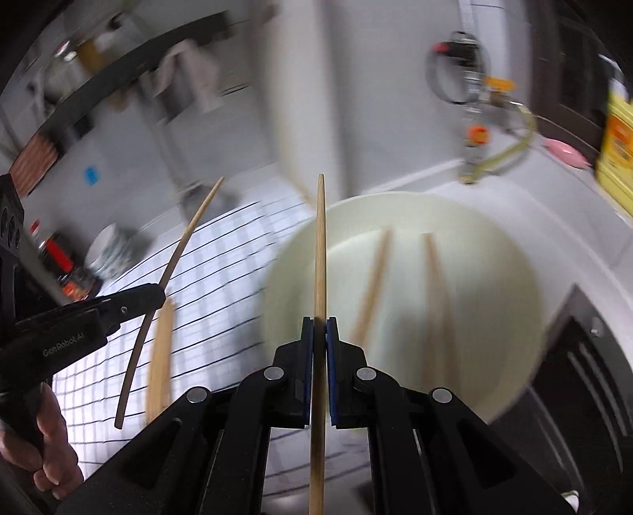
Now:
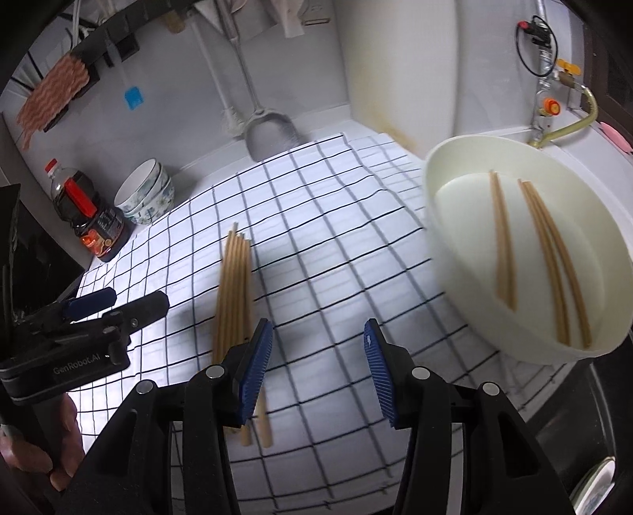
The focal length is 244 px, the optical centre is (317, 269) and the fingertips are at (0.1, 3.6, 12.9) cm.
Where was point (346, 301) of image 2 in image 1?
[230, 358]
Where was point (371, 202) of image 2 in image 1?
[264, 272]
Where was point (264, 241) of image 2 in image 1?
[186, 304]
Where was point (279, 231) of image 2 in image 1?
[197, 297]
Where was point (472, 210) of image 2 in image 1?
[347, 278]
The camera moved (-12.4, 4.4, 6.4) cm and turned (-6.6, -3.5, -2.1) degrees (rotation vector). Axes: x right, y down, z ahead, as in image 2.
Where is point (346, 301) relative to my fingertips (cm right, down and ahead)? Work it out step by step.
Match in image 1: (230, 358)
Lens distortion: too large to triangulate
Depth ≈ 23.2 cm
Right of the camera = (x - centre x) * depth / focal length = (346 - 317) * 23.2 / 244 = 2.8 cm
Down from the camera = (y - centre y) * depth / focal length = (301 - 269) * 23.2 / 244 = 3.0 cm
From the fingertips = (right, down, depth) - fingertips = (2.8, 3.0, 23.2) - (0.1, 3.6, 12.9) = (2.7, -0.6, 10.3) cm
Would the fingertips close on that exact spot? no
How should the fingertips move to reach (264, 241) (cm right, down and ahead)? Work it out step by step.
Match in image 1: (186, 304)
Lens distortion: too large to triangulate
Depth ≈ 30.1 cm
Right of the camera ≈ -6.7 cm
Down from the camera ≈ -3.5 cm
From the fingertips = (right, down, depth) - fingertips = (-6.7, -3.5, 30.1) - (0.1, 3.6, 12.9) = (-6.8, -7.1, 17.2) cm
Would the fingertips close on that exact spot? no
